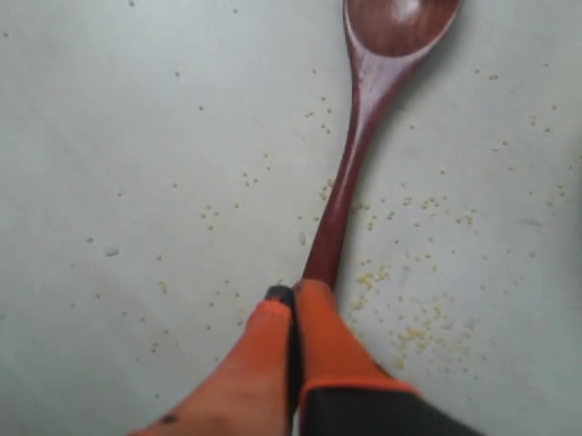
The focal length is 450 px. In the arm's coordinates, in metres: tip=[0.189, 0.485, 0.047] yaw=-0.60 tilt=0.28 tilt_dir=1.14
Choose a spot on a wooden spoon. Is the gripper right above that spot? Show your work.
Wooden spoon: pixel (350, 173)
Going straight down, the gripper lands at: (297, 277)
Offset right in the image: about 0.018 m
Offset up in the image: about 0.040 m
Image right, in the arm's axes = (cos(yaw), sin(yaw)) = (cos(-0.60), sin(-0.60)) = (0.825, -0.565)
Image up, in the arm's axes = (-sin(yaw), cos(yaw)) = (0.565, 0.825)
Move = offset right * image right + offset up * image up = 0.018 * (0.825, -0.565) + 0.040 * (0.565, 0.825) = (0.037, 0.023) m
Goal = tip + move = (0.189, 0.485) + (0.037, 0.023) = (0.226, 0.508) m
Length of the move = sqrt(0.037^2 + 0.023^2) = 0.044 m
Lined up (within 0.02 m)? 0.044 >= 0.02, so no
